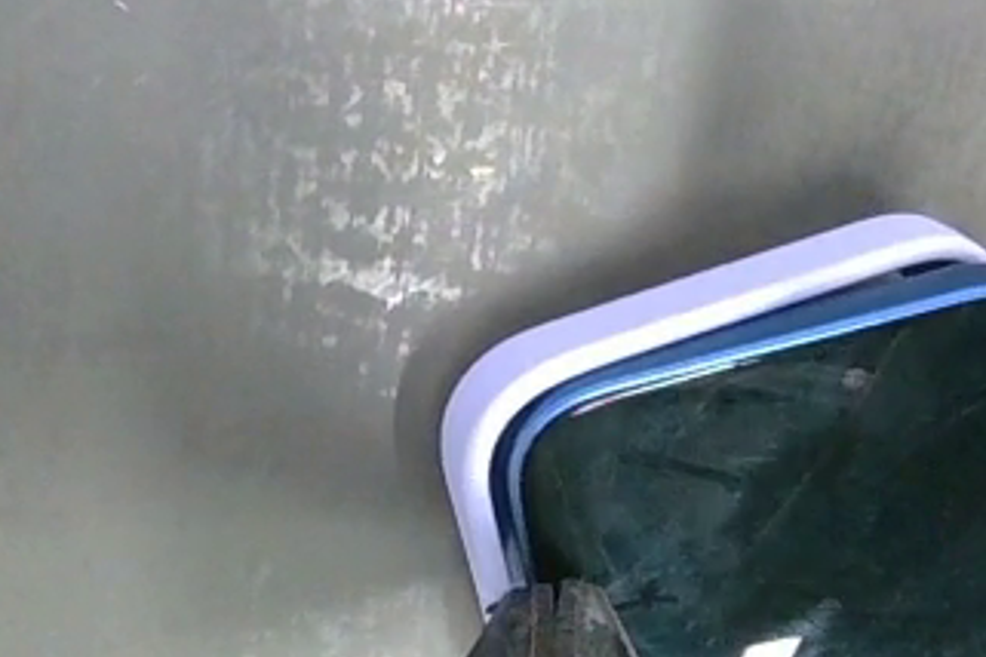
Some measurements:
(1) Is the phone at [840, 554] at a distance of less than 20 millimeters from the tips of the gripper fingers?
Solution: no
